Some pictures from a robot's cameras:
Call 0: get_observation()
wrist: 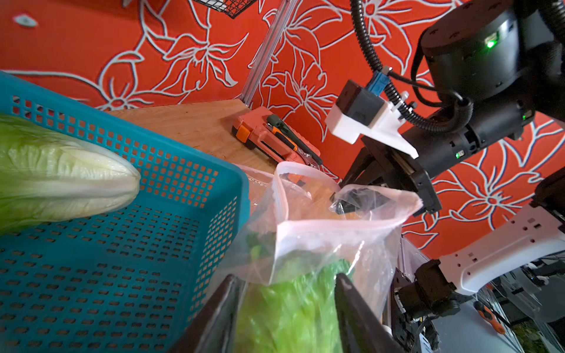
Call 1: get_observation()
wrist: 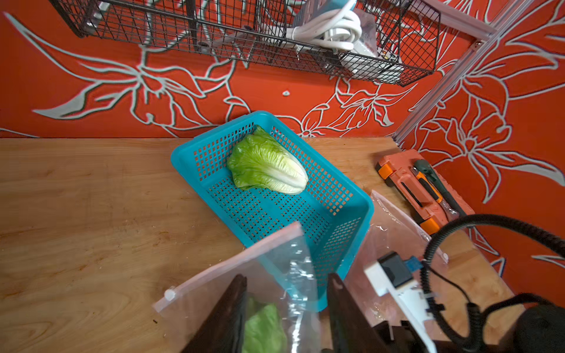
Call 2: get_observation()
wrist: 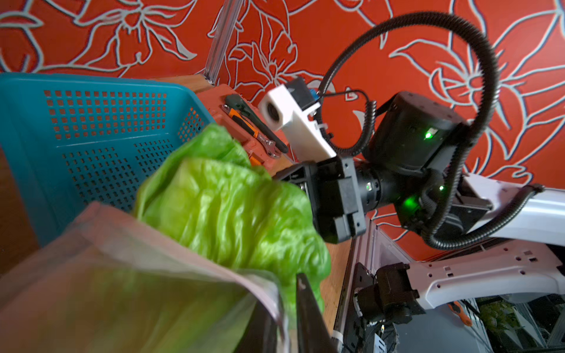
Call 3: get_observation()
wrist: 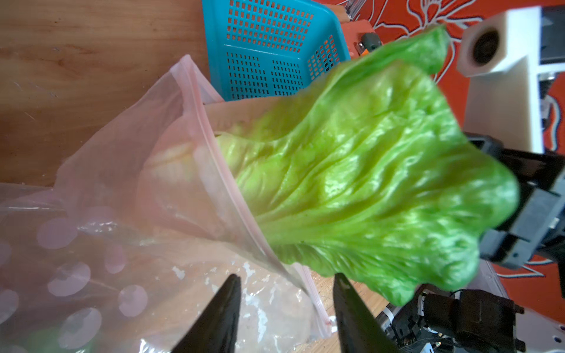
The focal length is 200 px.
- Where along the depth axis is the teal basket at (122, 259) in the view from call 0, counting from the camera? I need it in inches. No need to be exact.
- 10 inches
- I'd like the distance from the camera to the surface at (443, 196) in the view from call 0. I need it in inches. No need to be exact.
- 26 inches
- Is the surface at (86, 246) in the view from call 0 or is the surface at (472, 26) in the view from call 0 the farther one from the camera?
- the surface at (86, 246) in the view from call 0
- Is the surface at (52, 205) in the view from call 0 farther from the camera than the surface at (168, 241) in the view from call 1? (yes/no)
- no
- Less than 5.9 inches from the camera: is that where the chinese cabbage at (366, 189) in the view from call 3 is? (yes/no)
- yes
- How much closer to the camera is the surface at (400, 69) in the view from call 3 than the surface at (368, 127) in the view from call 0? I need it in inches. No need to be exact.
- 5 inches
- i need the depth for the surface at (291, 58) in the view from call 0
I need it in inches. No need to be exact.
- 28 inches
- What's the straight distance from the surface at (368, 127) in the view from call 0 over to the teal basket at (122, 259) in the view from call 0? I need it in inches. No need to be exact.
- 13 inches
